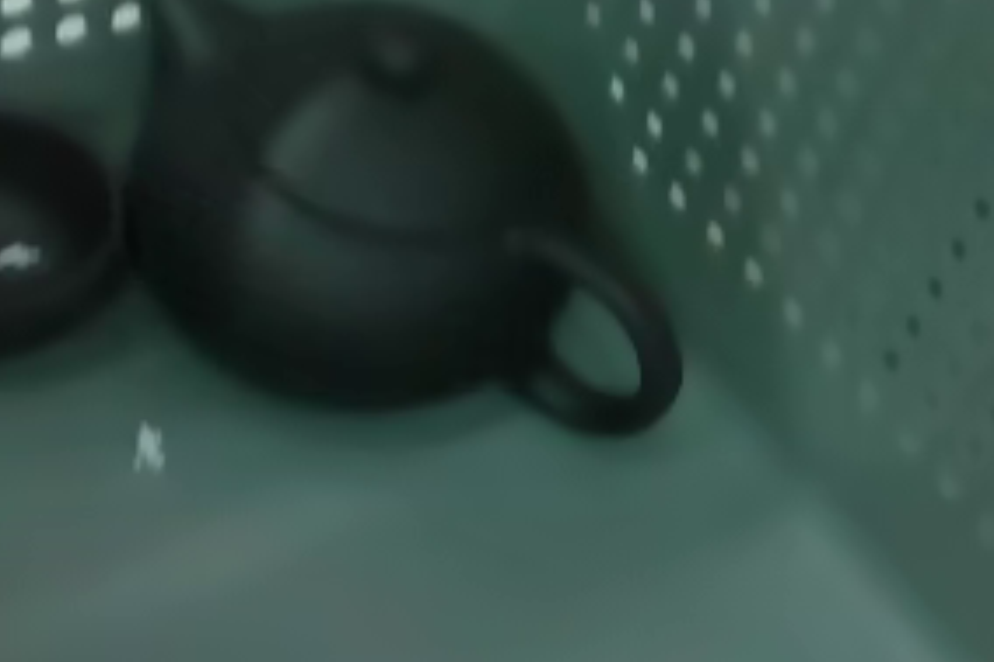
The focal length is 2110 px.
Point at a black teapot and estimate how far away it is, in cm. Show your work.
Location: (355, 197)
Endpoints: (132, 170), (593, 235)
Size in pixels = √((593 − 132)² + (235 − 170)²) = 466 px
Actual size ≈ 8.1 cm
Distance = focal length × actual size / size in pixels = 2110 × 8.1 / 466 = 36.7 cm
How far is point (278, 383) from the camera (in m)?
0.363
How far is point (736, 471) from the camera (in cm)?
38.6
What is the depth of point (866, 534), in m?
0.377
